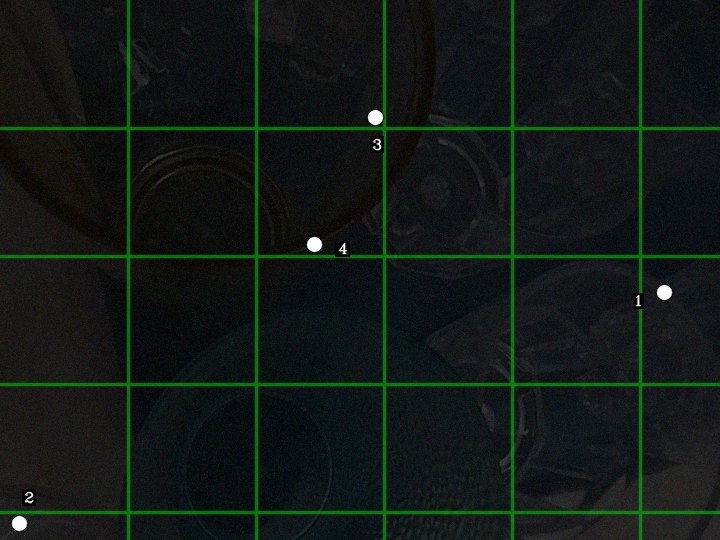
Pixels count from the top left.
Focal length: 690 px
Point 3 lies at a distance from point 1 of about 4.3 inches.
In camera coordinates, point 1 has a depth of 7.9 inches.
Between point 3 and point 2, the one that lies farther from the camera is point 2.
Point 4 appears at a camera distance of 4.6 inches.
